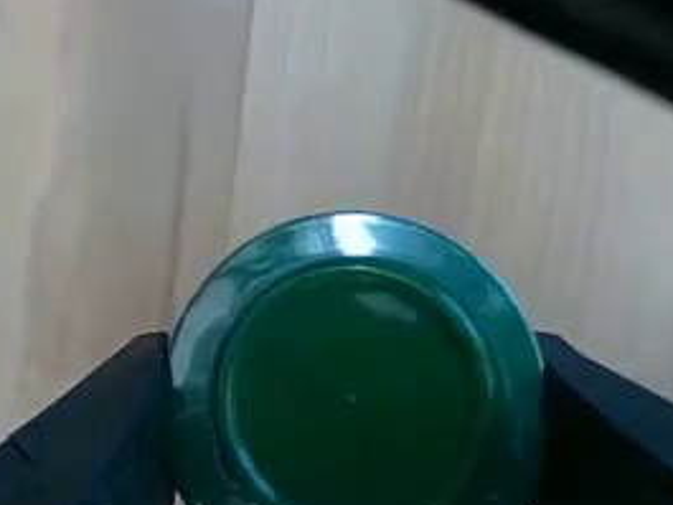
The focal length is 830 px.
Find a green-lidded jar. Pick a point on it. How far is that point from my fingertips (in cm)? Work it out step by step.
Where the fingertips would meet: pixel (344, 370), depth ≈ 10.9 cm
Green-lidded jar: pixel (351, 343), depth ≈ 8.7 cm
Ahead = object depth - fingertip depth = 8.7 - 10.9 = -2.2 cm
Right of the fingertips ≈ -0.1 cm
Down from the fingertips ≈ -0.6 cm
Total distance = √(ahead² + right² + down²) = √((-2.2)² + (-0.1)² + (-0.6)²) = 2.3 cm
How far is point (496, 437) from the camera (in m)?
0.087
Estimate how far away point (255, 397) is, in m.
0.088
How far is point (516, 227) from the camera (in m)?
0.218
